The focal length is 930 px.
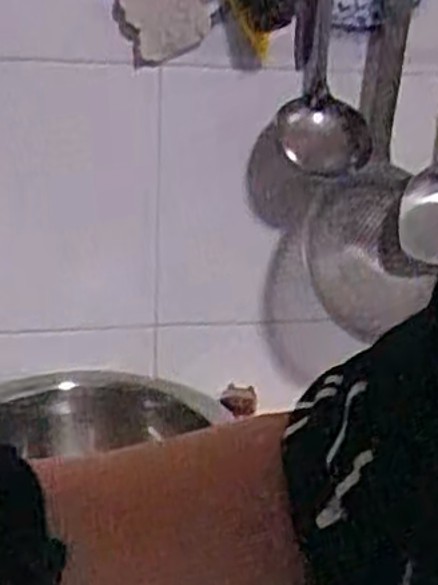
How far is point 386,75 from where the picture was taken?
89.2 cm

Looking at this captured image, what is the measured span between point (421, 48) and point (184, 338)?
36.5 centimetres

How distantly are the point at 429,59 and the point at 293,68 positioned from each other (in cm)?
13.2

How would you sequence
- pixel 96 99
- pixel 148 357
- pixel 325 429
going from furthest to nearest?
pixel 148 357, pixel 96 99, pixel 325 429

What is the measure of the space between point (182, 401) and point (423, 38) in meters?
0.420

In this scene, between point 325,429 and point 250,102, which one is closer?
point 325,429

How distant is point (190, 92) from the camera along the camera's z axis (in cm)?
88.0

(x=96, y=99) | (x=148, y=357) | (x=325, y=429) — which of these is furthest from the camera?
(x=148, y=357)

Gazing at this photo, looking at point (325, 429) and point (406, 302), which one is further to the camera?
point (406, 302)

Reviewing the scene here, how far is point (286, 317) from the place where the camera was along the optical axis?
96.9cm

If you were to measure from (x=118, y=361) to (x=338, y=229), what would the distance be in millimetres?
260

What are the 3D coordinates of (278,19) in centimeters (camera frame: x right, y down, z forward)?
(5.4, -24.5, 85.4)

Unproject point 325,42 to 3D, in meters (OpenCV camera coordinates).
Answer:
(0.099, -0.232, 0.879)

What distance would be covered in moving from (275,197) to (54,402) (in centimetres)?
29.0

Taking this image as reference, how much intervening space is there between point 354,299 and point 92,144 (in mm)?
314

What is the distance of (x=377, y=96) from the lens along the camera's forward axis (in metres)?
0.891

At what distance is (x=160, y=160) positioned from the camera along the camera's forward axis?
925 millimetres

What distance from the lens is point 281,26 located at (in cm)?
86.2

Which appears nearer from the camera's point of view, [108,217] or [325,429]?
[325,429]

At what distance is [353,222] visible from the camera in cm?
94.2

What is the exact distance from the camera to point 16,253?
3.164 feet

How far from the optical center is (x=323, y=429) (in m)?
0.407

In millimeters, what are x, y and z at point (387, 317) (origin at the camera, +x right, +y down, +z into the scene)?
(183, 27, 997)
